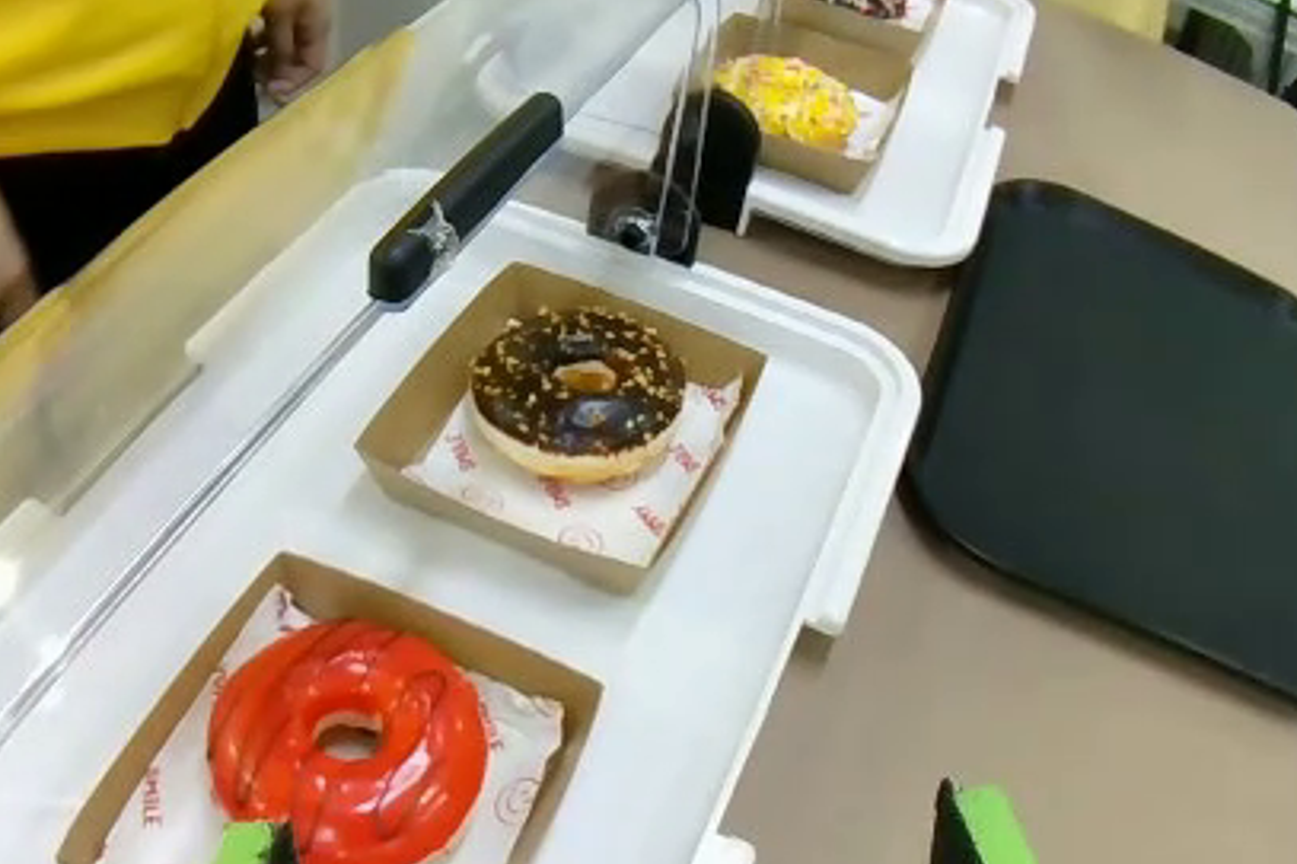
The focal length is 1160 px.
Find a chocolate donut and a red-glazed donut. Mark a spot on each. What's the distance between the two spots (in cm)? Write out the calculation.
Chocolate donut: at (575, 387), depth ≈ 49.7 cm
Red-glazed donut: at (371, 817), depth ≈ 34.4 cm
Offset in the image plane ≈ 16.0 cm
Depth offset = 49.7 - 34.4 = 15.3 cm
Distance = √(offset in the image plane² + depth offset²) = √(16.0² + 15.3²) = 22.1 cm
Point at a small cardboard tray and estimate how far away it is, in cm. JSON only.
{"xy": [425, 400], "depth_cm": 48.7}
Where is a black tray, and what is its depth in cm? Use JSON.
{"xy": [1136, 441], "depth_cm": 54.4}
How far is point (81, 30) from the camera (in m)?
0.602
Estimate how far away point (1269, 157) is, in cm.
78.4
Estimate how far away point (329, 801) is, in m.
0.345
